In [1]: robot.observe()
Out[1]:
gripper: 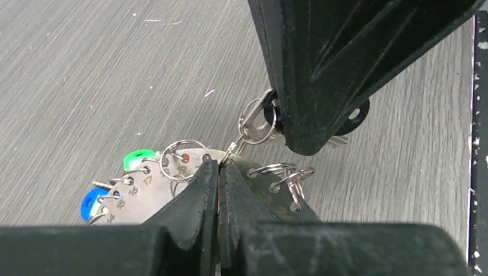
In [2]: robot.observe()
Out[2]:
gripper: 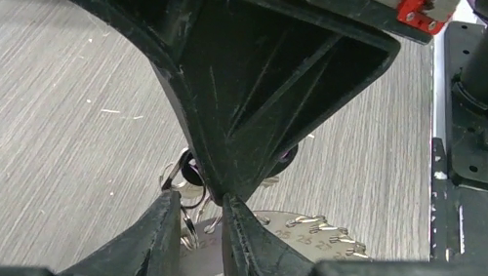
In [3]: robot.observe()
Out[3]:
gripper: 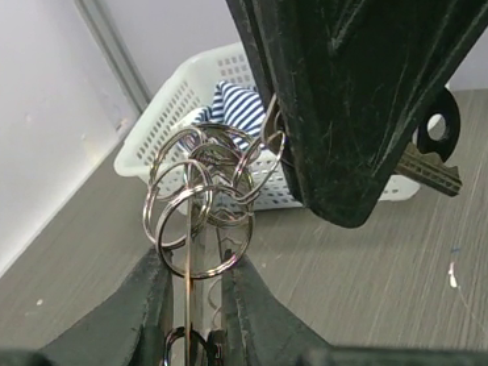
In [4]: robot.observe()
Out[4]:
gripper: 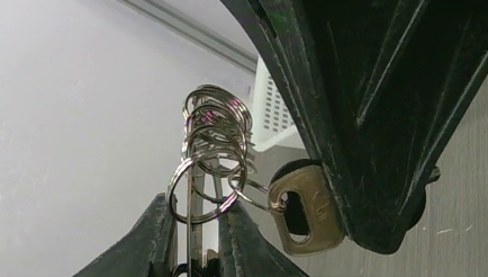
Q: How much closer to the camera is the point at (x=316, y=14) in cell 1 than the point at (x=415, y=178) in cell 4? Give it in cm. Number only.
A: 3.4
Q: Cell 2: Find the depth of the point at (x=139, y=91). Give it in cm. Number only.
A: 37.7
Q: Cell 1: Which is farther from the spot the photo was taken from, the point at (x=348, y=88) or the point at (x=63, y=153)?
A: point at (x=63, y=153)
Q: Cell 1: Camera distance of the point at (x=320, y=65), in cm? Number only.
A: 11.5
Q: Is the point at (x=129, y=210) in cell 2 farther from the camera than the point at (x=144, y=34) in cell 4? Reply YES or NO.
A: NO
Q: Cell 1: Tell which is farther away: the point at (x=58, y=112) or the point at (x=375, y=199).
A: point at (x=58, y=112)
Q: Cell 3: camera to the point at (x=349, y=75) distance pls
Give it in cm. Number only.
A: 11.2
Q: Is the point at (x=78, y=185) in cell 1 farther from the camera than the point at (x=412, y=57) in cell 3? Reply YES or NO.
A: YES
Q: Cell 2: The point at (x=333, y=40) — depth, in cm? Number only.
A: 10.6
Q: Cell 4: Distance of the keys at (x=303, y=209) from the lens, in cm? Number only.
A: 13.9
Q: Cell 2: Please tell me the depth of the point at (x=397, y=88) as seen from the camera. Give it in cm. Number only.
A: 39.3
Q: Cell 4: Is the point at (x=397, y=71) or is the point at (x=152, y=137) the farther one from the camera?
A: point at (x=152, y=137)
